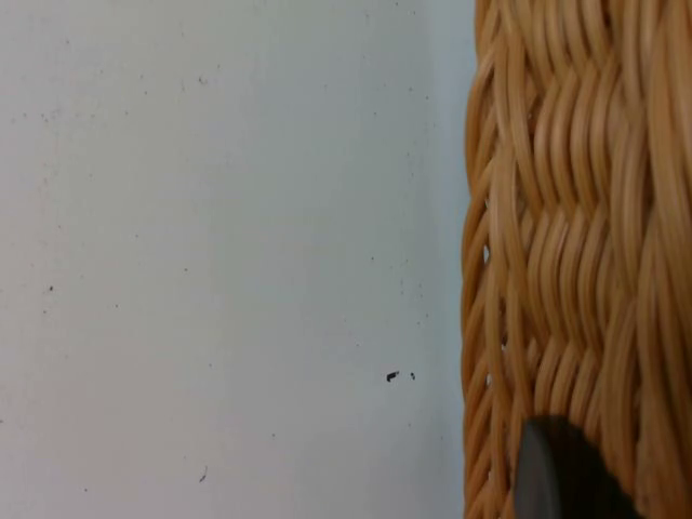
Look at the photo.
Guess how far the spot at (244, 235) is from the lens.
about 25.4 cm
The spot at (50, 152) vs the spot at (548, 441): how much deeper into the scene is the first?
about 11.0 cm
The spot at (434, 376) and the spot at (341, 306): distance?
about 6.4 cm
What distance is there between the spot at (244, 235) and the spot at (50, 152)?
about 7.3 cm
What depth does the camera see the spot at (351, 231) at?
about 28.3 cm
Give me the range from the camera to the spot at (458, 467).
about 32.3 cm
